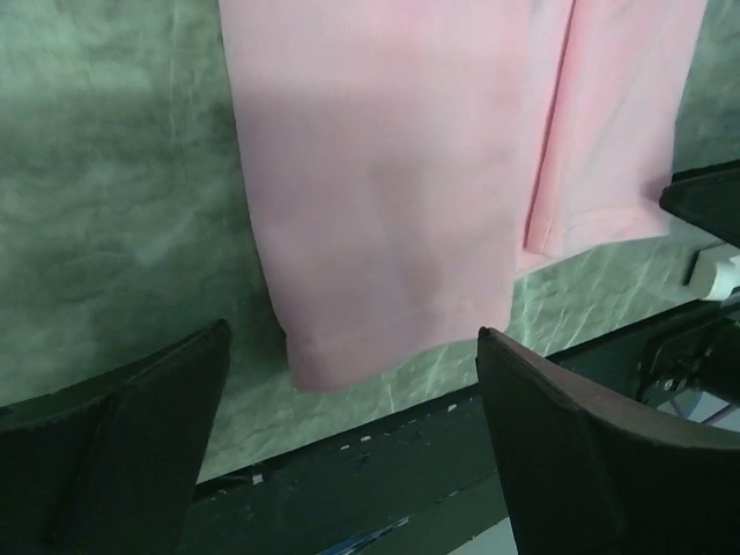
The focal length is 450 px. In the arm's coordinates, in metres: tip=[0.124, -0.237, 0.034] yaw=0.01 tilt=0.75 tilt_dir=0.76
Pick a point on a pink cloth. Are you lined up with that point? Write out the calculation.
Pink cloth: pixel (424, 139)
Going straight down, the gripper lands at: (330, 318)
Gap right in the image: about 0.044 m
Gap up in the image: about 0.058 m
Image right, in the arm's axes = (cos(yaw), sin(yaw)) = (cos(0.01), sin(0.01)) = (1.000, 0.010)
Image up, in the arm's axes = (-sin(yaw), cos(yaw)) = (-0.010, 1.000)
Move = gap right * image right + gap up * image up = 0.044 * (1.000, 0.010) + 0.058 * (-0.010, 1.000) = (0.043, 0.058) m
Goal = tip + move = (0.124, -0.237) + (0.043, 0.058) = (0.167, -0.179) m
Distance to move = sqrt(0.043^2 + 0.058^2) = 0.072 m
Lined up (within 0.02 m)? 0.072 >= 0.02, so no
